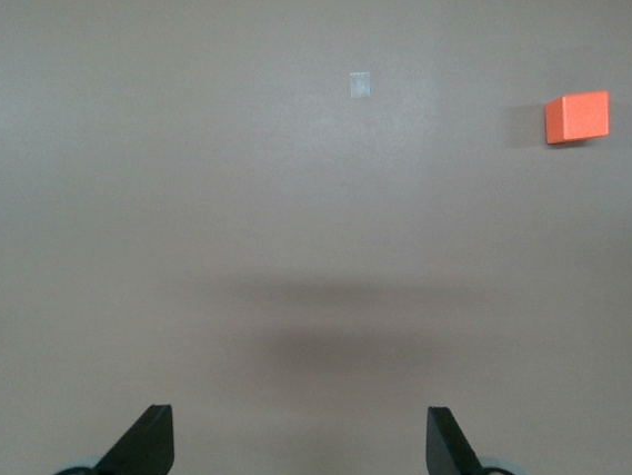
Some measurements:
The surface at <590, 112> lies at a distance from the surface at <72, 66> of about 637 mm.
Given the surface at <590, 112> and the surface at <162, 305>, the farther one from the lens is the surface at <162, 305>.
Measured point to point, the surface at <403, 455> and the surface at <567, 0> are 620 mm apart.
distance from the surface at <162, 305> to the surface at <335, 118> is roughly 346 mm
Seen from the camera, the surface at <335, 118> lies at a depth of 549 mm.
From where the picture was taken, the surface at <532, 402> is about 566 mm away.
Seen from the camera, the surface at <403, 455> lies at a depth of 593 mm.
